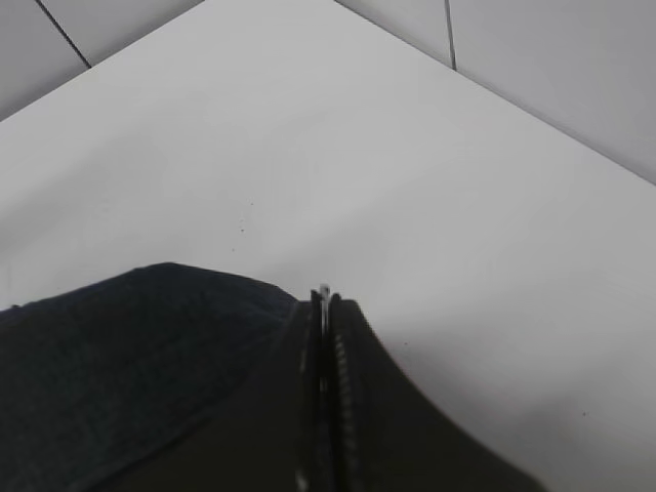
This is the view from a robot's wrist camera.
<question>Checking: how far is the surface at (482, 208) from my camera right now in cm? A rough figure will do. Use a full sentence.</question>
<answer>From the lens, the surface at (482, 208) is about 34 centimeters away.</answer>
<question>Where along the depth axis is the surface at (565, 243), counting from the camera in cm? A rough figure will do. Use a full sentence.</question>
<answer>The surface at (565, 243) sits 31 centimeters from the camera.</answer>
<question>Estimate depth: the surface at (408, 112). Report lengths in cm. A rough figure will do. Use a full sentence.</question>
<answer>The surface at (408, 112) is at a depth of 43 centimeters.</answer>
